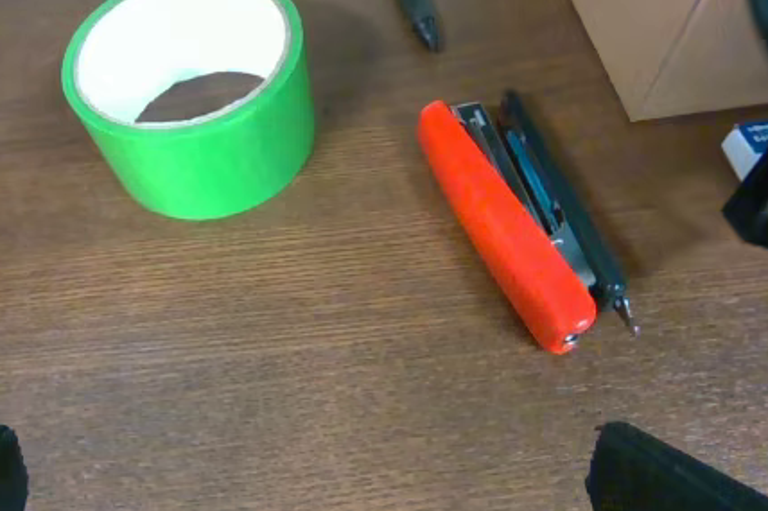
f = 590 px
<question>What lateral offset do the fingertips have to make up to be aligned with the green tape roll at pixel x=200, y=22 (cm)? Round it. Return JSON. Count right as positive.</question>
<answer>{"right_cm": -5}</answer>
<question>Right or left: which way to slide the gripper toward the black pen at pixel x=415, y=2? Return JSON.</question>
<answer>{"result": "right"}</answer>
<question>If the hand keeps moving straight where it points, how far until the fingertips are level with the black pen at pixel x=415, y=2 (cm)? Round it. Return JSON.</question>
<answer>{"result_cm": 23}</answer>
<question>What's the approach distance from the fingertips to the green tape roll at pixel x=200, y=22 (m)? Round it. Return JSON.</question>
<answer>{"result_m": 0.19}</answer>
